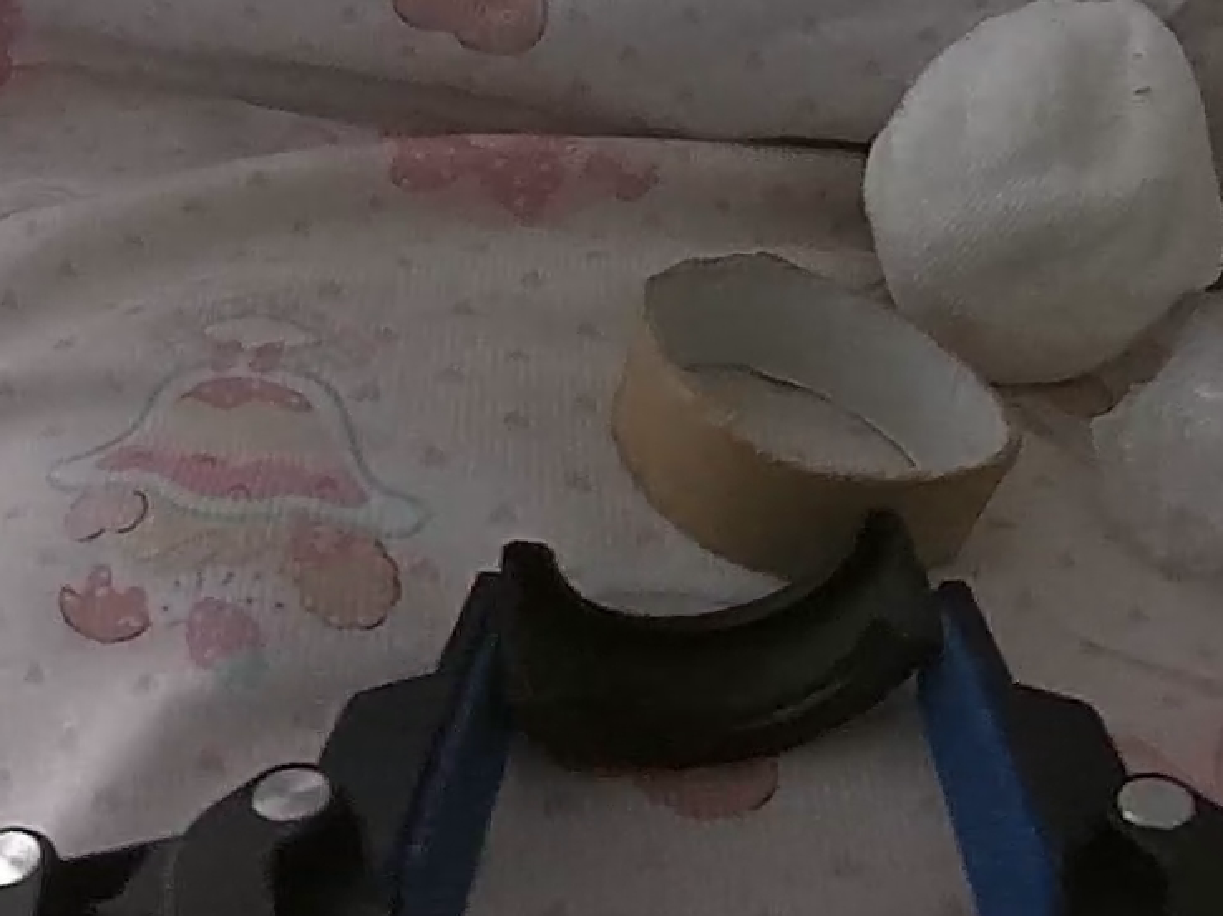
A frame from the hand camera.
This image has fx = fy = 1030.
Would a 2.9 centimetres slot accommodate the brown tape roll at (x=832, y=394) widthwise?
No.

Estimate depth: the brown tape roll at (x=832, y=394). Use cm. No need to be exact. Just the number.
16

